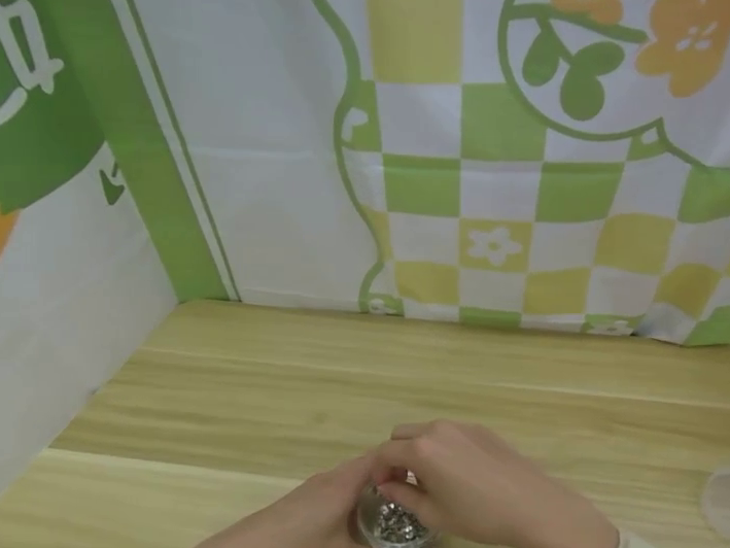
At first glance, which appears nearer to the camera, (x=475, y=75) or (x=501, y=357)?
(x=475, y=75)

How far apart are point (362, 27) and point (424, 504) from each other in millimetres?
385

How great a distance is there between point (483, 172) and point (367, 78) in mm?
132

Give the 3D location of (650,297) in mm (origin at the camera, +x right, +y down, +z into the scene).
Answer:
(312, 28, 511)

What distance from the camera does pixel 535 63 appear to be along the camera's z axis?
382 mm

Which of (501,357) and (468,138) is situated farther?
(501,357)

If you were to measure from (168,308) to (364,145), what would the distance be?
0.386 meters

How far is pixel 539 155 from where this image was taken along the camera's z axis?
0.425 meters

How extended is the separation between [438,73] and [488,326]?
339mm

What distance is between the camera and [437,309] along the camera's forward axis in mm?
605

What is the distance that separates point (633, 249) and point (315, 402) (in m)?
0.373

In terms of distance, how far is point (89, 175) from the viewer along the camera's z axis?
1.772 feet

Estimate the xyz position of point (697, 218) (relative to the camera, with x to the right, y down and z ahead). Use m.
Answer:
(0.311, -0.058, 0.432)

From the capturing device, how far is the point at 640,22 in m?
0.341

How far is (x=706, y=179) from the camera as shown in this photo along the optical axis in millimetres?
409

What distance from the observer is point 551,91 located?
38.9 cm

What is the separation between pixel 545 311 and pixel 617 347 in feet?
0.341

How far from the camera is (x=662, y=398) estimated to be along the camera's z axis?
1.609 feet

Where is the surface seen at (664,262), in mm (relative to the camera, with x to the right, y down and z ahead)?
(303, -13, 473)

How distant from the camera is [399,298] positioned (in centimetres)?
60.9
